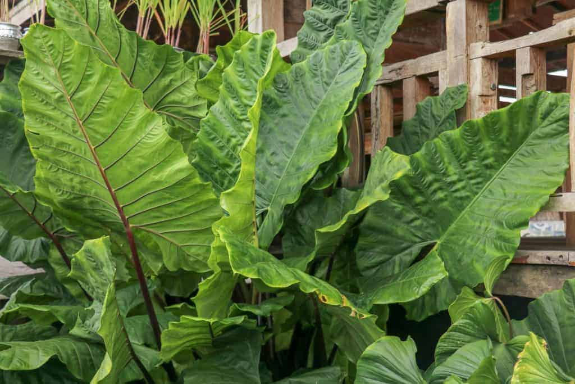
Am I right that the wooden plank near (413,68) is wider than 0.09 m? Write 1 for yes and 0 for no.
0
Determine the physical width of the elephant ear leaf near (111,157). Roughly is fine.
about 0.4 m
Q: distance between the elephant ear leaf near (111,157) and the wooden post near (381,117)? Roughly is fine.
about 1.2 m
For a 0.15 m opening, is the wooden post near (381,117) narrow enough? Write 1 for yes and 0 for no.
1
Please tell me how long the elephant ear leaf near (111,157) is. Roughly is fine.
about 0.8 m
Between the wooden post near (381,117) and the elephant ear leaf near (111,157), which is at greater depth?
the wooden post
